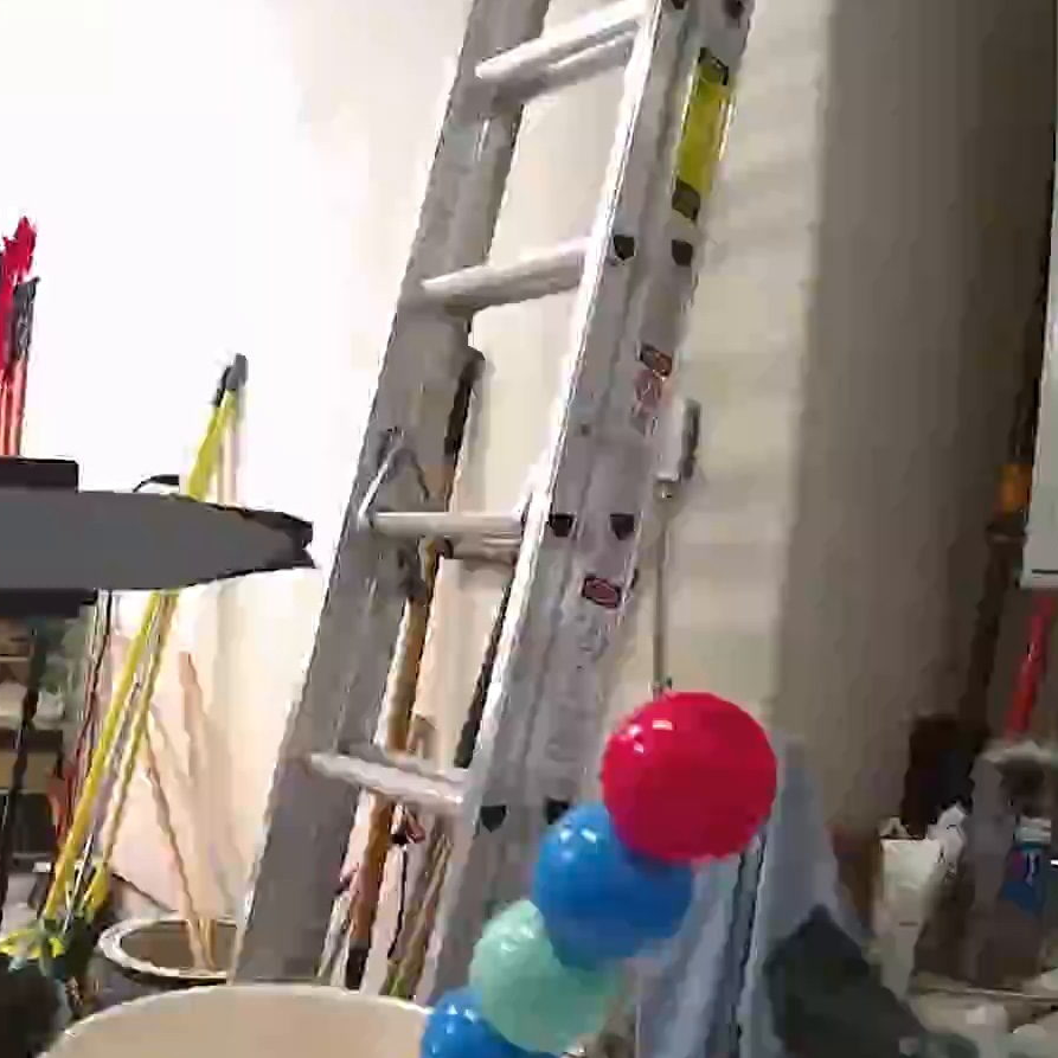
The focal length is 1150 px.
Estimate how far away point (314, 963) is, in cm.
144.8
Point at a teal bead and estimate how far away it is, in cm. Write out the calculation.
Pixel: (536, 1000)
Endpoints: (480, 937), (593, 1035)
Span in the image = √((593 − 480)² + (1035 − 937)²) = 150 px
True span ≈ 1.7 cm
Depth = focal length × true span ÷ span in the image = 1150 × 1.7 ÷ 150 = 13.0 cm
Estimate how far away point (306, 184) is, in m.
2.225
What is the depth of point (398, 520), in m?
1.377
